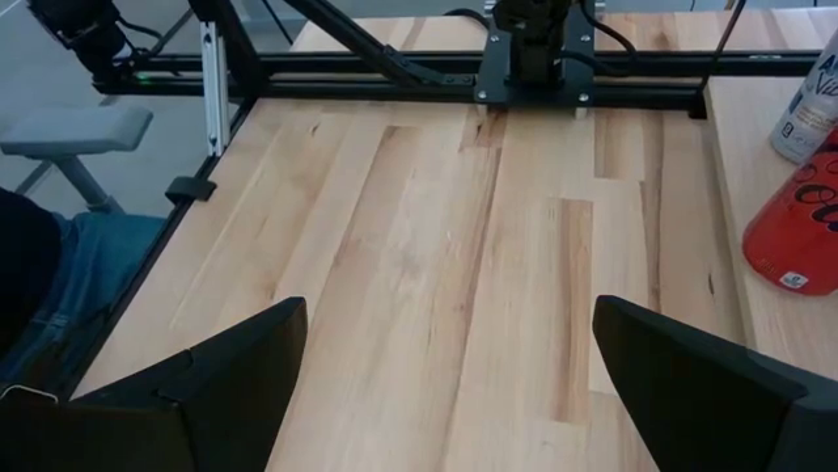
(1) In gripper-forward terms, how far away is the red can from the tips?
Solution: about 5.7 inches
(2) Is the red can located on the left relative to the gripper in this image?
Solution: no
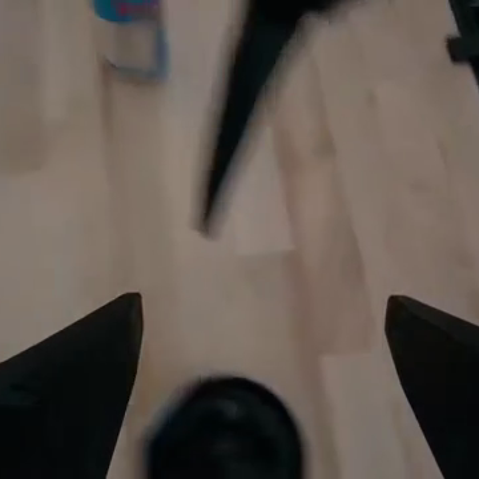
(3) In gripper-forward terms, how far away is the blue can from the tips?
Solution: about 9.3 inches
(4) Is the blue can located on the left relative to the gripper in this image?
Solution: yes
